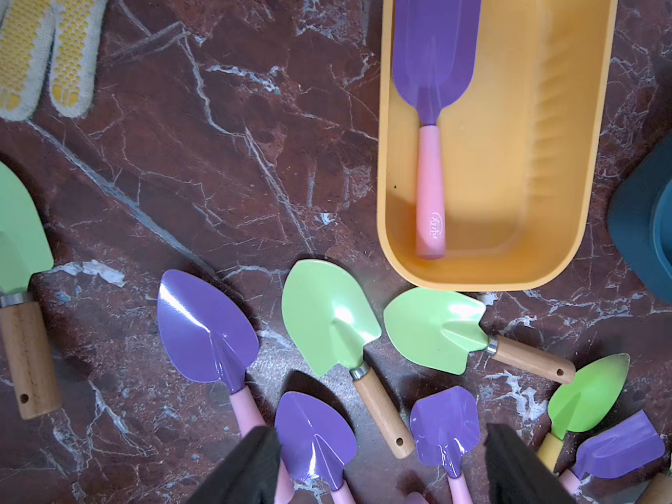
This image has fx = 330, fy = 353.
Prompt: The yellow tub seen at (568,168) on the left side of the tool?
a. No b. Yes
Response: a.

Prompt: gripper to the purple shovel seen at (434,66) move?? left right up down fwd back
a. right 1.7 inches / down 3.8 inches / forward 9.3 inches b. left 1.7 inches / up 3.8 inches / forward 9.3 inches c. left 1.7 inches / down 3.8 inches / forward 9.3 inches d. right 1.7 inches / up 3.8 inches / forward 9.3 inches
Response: d.

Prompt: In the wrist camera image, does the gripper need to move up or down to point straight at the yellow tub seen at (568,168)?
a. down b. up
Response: b.

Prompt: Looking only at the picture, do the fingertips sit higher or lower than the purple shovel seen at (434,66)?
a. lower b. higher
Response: a.

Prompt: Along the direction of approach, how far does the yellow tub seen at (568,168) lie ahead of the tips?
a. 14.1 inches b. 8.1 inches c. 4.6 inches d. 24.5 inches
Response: b.

